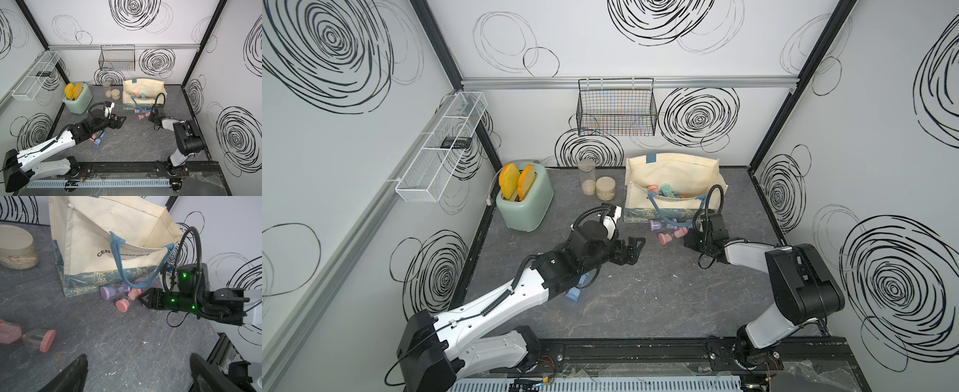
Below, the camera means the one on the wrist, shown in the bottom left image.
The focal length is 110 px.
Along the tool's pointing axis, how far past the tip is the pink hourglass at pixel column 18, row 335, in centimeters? around 10.3 centimeters
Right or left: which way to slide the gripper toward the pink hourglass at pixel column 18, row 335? left
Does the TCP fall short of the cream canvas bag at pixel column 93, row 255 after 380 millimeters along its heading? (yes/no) no
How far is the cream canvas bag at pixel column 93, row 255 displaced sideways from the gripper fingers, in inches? left 4.3 inches
